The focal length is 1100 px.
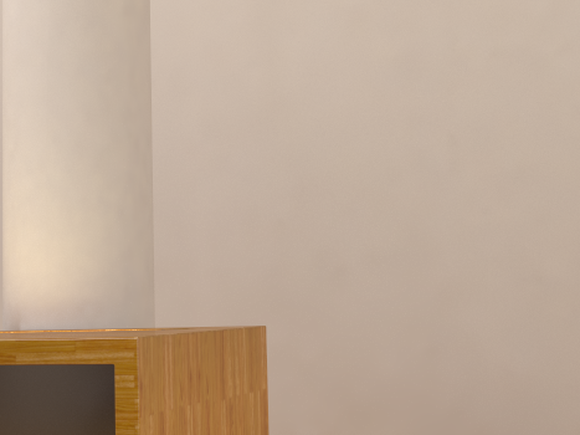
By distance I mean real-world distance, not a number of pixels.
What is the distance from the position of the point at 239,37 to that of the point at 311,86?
1.29 feet

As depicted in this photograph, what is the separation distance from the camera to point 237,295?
4.63m

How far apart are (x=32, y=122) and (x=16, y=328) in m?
0.56

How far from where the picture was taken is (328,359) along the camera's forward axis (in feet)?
14.8

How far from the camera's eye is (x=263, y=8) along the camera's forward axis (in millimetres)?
4684

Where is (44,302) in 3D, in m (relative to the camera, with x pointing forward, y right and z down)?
(2.94, -0.66, 0.23)

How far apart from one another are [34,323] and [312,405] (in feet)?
5.94

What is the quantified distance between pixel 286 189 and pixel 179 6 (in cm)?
95

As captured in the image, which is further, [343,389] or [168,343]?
[343,389]

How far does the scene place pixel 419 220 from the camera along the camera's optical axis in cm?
443

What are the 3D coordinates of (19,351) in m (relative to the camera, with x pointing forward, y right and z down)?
(2.08, -0.51, 0.25)

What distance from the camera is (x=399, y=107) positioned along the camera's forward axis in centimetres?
448

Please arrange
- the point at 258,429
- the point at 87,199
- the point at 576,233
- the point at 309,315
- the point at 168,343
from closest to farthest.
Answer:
the point at 168,343
the point at 258,429
the point at 87,199
the point at 576,233
the point at 309,315

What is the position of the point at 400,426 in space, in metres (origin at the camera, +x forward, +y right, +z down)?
(4.40, 0.44, 0.83)

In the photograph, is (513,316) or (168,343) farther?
(513,316)

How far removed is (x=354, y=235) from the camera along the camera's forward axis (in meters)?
4.50

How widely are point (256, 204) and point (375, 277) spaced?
23.4 inches

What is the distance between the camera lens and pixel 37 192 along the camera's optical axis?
9.74ft

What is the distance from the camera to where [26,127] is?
3.00m

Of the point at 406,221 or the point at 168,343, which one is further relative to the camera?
the point at 406,221

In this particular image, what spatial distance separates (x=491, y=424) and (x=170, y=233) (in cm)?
155

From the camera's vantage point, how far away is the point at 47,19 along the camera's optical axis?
9.83 ft

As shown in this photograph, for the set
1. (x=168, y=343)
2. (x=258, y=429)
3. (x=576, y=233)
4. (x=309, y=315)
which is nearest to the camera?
(x=168, y=343)
